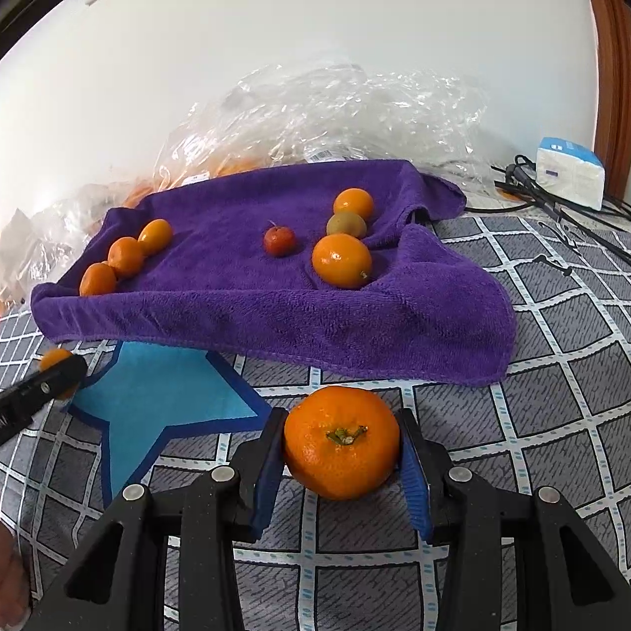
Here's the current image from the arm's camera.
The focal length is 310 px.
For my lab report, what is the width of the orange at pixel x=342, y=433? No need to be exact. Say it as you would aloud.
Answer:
Four centimetres
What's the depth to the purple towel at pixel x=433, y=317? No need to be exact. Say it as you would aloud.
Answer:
Twelve centimetres
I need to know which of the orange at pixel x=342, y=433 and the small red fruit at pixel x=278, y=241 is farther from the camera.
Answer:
The small red fruit
